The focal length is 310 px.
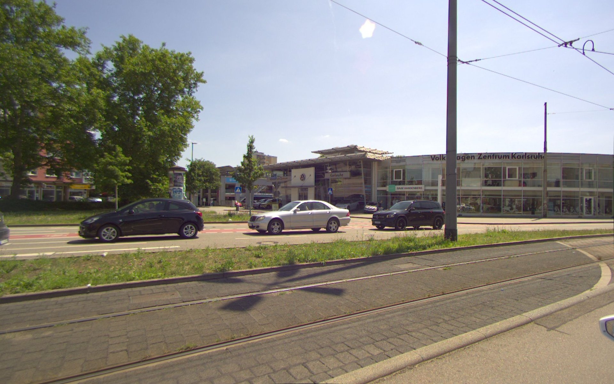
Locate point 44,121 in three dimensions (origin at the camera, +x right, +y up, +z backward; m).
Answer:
(-29.36, 7.73, -34.94)

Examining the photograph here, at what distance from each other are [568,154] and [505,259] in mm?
38791

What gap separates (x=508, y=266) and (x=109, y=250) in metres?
9.36

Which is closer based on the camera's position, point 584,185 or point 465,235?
point 465,235

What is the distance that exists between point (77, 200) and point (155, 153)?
34.6 feet

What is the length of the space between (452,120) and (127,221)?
37.7 feet

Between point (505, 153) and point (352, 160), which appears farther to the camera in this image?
point (352, 160)

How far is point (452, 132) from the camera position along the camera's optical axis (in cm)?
1071

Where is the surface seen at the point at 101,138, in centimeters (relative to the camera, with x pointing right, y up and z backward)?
(-2137, 557, -3240)

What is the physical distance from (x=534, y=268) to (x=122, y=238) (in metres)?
12.2

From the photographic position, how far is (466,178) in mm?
38000

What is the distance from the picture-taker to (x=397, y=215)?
55.3 ft

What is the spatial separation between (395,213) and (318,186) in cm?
3303

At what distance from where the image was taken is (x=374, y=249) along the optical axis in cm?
804

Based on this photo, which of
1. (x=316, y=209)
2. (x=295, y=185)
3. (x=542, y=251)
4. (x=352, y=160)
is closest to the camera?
(x=542, y=251)

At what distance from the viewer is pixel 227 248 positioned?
830 centimetres

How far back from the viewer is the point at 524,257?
8187 millimetres

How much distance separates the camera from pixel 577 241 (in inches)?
457

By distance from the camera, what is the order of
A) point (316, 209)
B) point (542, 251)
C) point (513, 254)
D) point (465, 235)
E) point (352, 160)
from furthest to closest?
1. point (352, 160)
2. point (316, 209)
3. point (465, 235)
4. point (542, 251)
5. point (513, 254)

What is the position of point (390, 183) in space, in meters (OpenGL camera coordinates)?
(10.89, 1.34, -42.28)

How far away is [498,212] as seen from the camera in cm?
3689

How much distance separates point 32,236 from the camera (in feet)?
36.5
